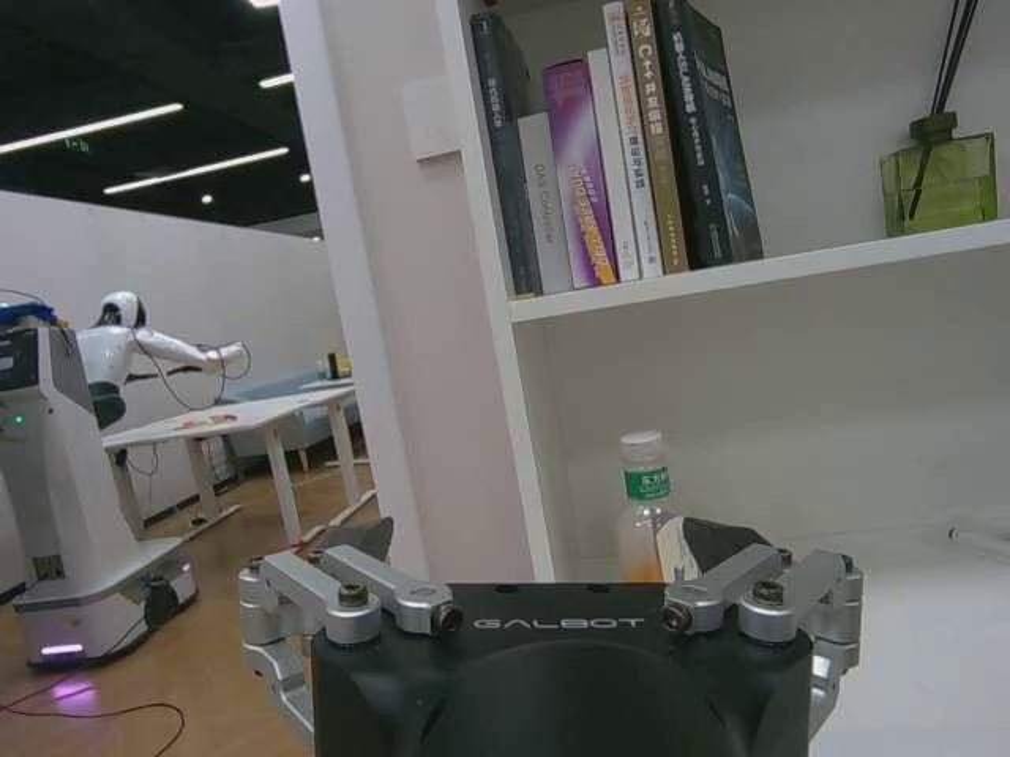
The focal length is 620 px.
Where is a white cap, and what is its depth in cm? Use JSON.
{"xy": [639, 445], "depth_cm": 56.6}
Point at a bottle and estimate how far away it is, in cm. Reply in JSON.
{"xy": [647, 508], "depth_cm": 57.1}
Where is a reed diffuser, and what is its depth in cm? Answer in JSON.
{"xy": [938, 182], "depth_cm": 65.0}
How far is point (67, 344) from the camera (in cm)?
238.9
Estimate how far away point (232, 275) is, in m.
5.412
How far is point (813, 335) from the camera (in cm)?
72.8
